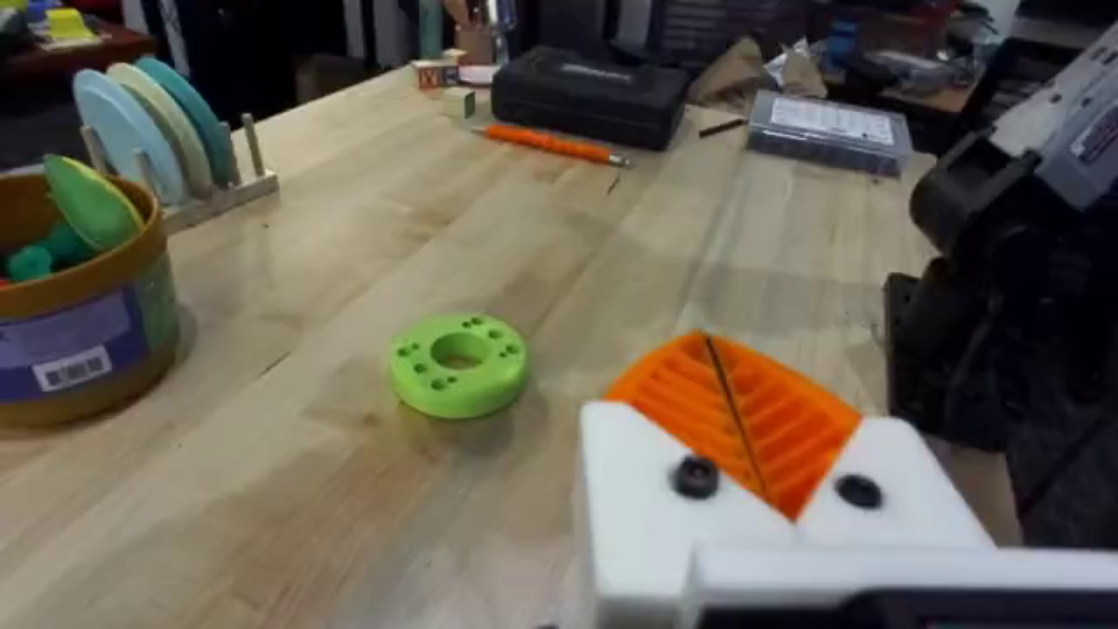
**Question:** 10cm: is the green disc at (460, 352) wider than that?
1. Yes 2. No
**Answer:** 2.

